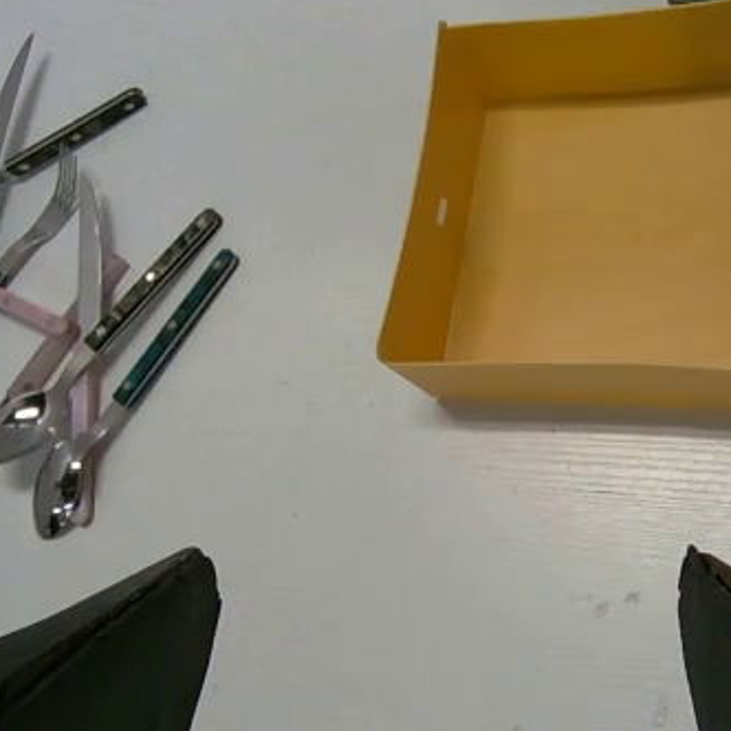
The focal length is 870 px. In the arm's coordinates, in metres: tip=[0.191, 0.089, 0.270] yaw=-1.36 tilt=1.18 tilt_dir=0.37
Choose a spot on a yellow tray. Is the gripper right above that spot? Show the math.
Yellow tray: at (622, 238)
Where the gripper would land: (676, 657)
Error right in the picture ≈ -0.017 m
Error up in the picture ≈ 0.209 m
Picture right, in the arm's axes = (cos(yaw), sin(yaw)) = (cos(-1.36), sin(-1.36)) = (0.209, -0.978)
Picture up, in the arm's axes = (-sin(yaw), cos(yaw)) = (0.978, 0.209)
Move = error right × picture right + error up × picture up = -0.017 × (0.209, -0.978) + 0.209 × (0.978, 0.209) = (0.201, 0.060) m
New position = tip + move = (0.191, 0.089) + (0.201, 0.060) = (0.392, 0.149) m
Distance to move = √(0.201² + 0.060²) = 0.210 m
Lined up (within 0.02 m)? 0.210 ≥ 0.02, so no
